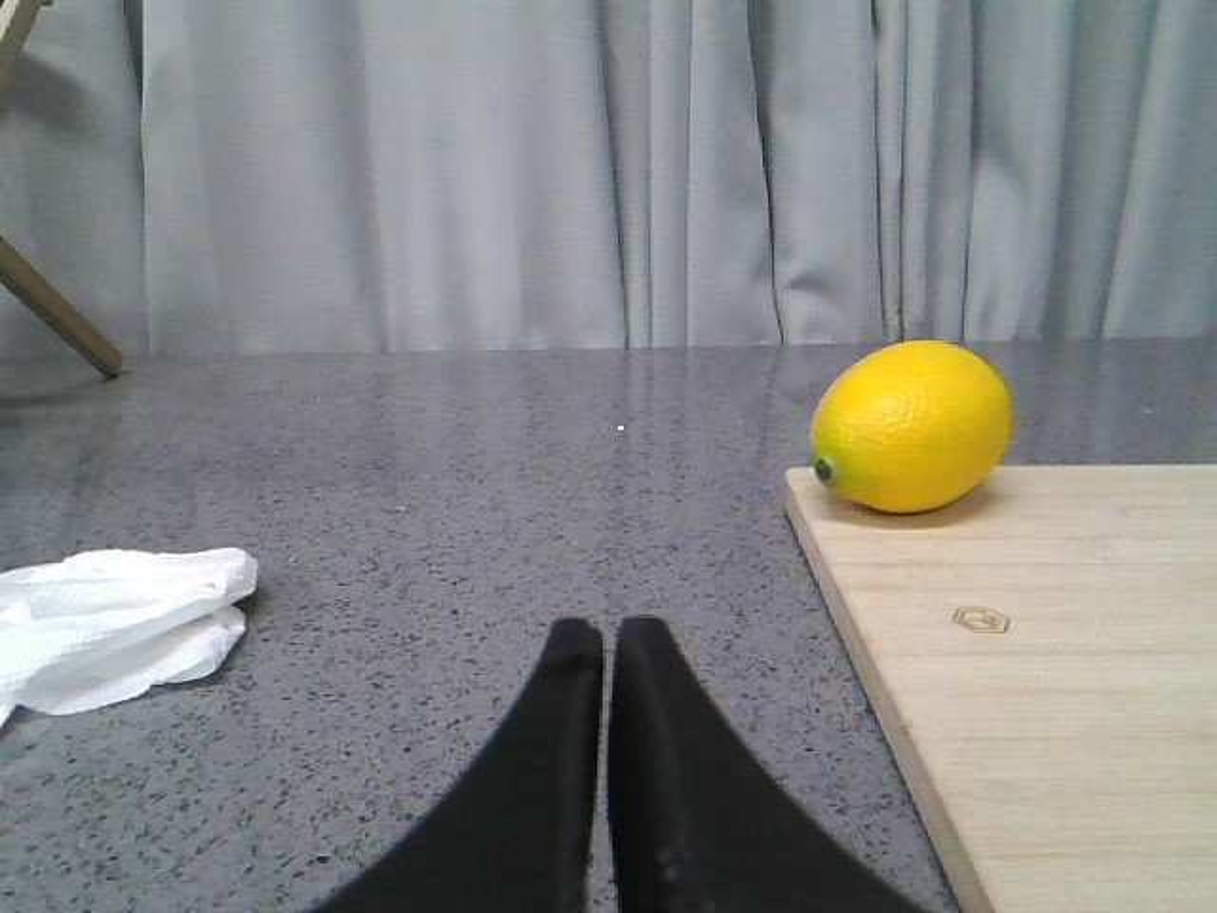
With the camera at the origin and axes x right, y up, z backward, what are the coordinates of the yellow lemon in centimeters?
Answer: (11.2, -0.3, -35.0)
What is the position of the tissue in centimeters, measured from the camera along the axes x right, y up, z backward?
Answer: (-16.6, -6.8, -30.8)
